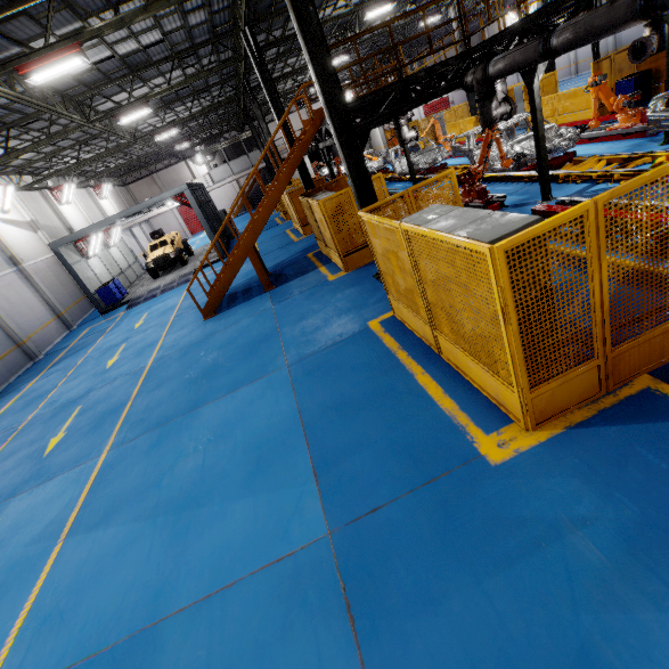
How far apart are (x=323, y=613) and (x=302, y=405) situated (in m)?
3.18

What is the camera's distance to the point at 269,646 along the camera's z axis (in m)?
3.29

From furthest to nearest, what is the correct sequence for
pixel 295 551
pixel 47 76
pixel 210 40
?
pixel 210 40, pixel 47 76, pixel 295 551

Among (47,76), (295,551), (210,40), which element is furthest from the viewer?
(210,40)

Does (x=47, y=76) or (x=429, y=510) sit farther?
(x=47, y=76)

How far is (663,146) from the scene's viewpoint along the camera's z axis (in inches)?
393

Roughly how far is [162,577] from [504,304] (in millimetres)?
4883

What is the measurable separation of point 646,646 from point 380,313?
6.17 meters

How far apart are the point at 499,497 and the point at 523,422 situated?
3.00ft

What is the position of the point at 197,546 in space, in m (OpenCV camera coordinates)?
(-1.68, 2.61, 4.54)

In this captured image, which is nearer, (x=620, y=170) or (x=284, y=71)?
(x=620, y=170)

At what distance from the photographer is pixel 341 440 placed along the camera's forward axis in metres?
5.13

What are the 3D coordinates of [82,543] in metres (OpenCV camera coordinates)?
(-3.69, 3.05, 5.39)

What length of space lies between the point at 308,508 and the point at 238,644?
137 cm

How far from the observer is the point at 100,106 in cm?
1818

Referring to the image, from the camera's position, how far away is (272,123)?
43969mm

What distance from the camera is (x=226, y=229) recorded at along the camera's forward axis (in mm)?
28123

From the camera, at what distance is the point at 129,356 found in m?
12.4

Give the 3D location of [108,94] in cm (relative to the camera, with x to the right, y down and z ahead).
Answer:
(-1063, -1133, 1705)

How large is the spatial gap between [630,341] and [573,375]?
29.3 inches

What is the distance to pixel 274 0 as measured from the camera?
48.6ft

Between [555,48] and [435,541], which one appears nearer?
[435,541]

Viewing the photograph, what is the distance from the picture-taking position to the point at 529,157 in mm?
11744
